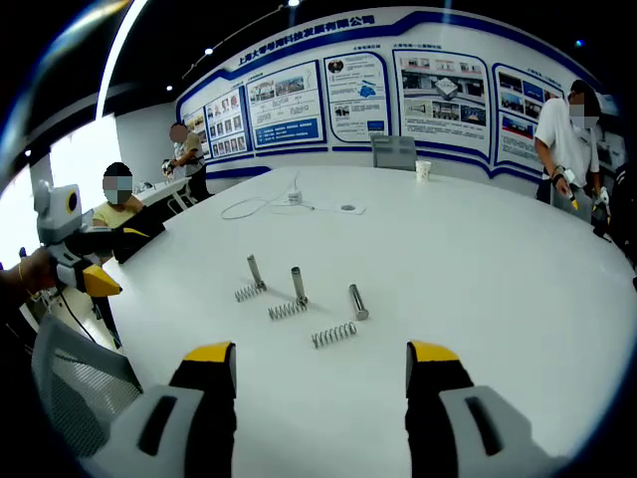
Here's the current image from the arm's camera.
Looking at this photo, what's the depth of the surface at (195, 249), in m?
0.457
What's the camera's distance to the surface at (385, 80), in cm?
153.2
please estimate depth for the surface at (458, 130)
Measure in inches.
58.3
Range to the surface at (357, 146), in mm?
2108
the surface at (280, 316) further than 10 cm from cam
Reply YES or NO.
YES.
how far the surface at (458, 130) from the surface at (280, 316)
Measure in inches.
86.4
